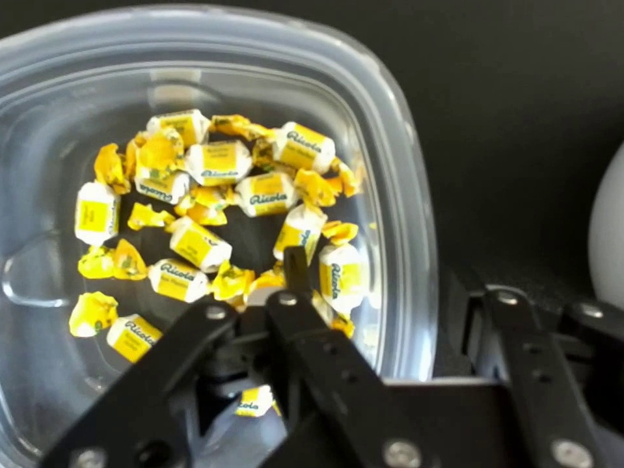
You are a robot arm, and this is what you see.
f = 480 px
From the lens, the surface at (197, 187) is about 180 mm away.
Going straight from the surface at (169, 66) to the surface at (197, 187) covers 45 mm.
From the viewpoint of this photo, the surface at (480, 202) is 194 mm away.
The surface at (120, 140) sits 186 mm from the camera.
